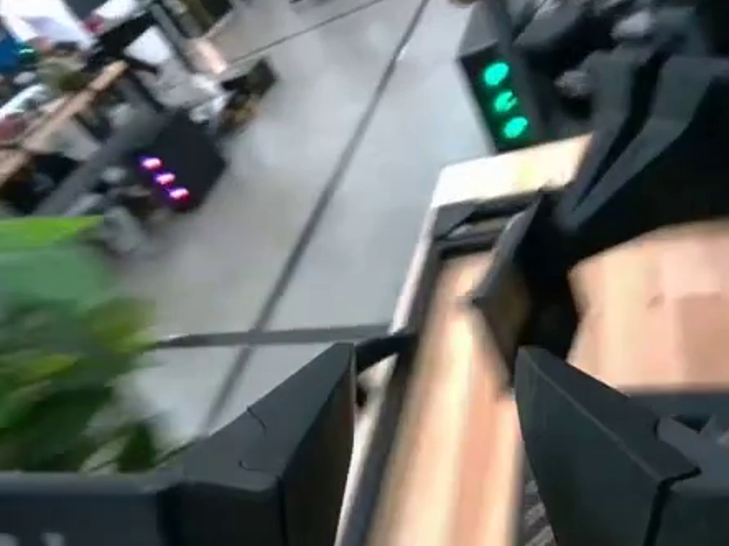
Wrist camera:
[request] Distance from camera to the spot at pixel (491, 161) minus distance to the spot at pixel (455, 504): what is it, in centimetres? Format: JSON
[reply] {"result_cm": 28.5}
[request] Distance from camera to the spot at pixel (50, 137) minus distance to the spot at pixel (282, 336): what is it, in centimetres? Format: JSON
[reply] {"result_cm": 96.0}
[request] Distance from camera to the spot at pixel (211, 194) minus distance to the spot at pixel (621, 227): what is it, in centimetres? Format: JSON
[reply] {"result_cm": 336.1}
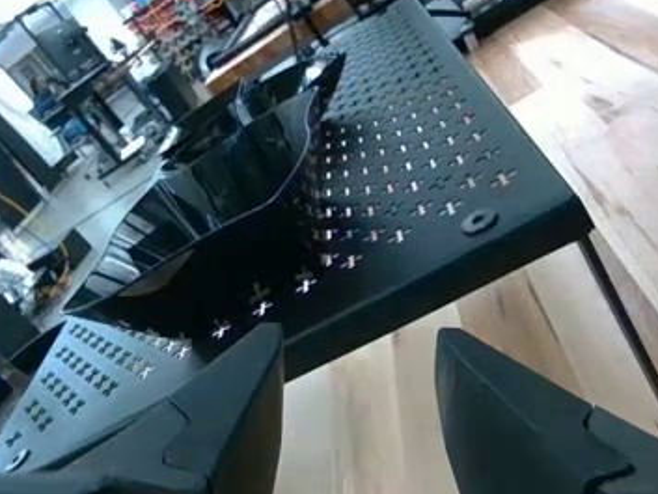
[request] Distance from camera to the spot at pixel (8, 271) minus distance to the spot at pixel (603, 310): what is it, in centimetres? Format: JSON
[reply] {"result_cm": 435.6}
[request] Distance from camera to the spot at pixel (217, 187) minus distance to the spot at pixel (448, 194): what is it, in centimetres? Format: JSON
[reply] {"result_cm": 7.1}
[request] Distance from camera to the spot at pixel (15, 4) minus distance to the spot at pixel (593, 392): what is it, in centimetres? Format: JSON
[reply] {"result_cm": 423.7}
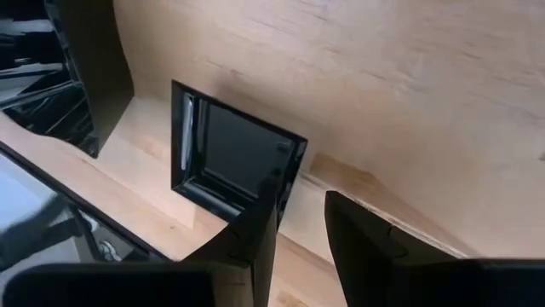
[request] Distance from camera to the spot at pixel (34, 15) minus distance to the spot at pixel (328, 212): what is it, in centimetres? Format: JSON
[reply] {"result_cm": 3.5}
